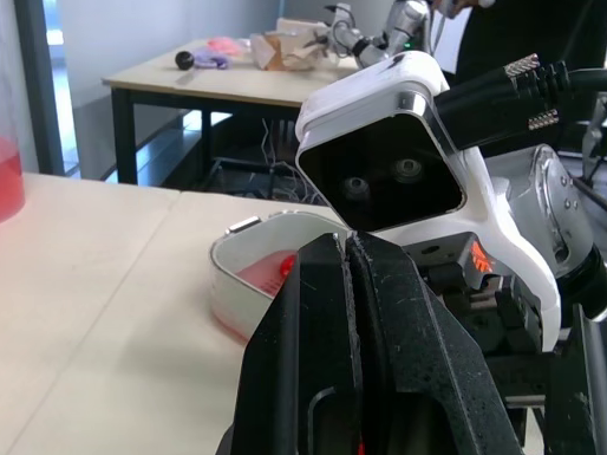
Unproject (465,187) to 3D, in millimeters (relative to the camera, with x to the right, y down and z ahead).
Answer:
(48, -12, 137)

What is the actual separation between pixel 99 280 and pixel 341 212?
0.41 metres

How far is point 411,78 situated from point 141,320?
38.5 centimetres

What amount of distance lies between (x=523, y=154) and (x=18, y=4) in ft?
3.73

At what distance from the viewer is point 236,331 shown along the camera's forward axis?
1.388 feet

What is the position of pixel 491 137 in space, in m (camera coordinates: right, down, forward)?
(0.051, -0.024, 0.125)

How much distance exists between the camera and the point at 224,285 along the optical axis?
403 millimetres

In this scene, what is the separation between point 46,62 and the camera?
1079mm

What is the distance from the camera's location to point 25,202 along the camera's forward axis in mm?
625

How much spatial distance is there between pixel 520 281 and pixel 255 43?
157.8 centimetres

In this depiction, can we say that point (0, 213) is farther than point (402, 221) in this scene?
Yes

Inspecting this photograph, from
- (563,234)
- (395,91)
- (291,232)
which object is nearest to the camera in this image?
(395,91)

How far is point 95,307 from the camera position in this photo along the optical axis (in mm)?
448

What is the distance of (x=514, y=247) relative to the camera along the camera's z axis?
146mm

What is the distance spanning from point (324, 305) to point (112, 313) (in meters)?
0.42

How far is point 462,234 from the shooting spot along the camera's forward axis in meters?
0.15

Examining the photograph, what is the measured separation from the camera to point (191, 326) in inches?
17.20

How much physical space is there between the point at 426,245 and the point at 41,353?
0.37 m

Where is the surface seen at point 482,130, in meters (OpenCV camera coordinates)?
(0.048, -0.026, 0.124)

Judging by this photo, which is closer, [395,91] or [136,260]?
[395,91]

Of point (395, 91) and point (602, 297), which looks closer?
point (395, 91)

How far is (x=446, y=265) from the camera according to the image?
149 mm

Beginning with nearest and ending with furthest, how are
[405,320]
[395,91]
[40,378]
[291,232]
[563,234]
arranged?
[405,320]
[395,91]
[563,234]
[40,378]
[291,232]
